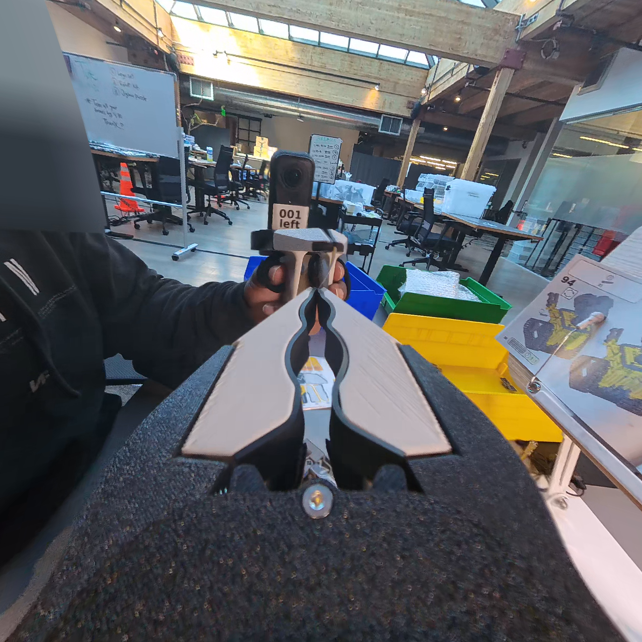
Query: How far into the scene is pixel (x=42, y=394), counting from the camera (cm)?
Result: Somewhere near 25.7 cm.
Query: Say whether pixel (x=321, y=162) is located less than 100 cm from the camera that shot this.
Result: no
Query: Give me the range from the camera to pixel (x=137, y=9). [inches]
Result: Depth: 191.7 in.
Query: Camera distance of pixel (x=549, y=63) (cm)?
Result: It's roughly 427.9 cm from the lens.
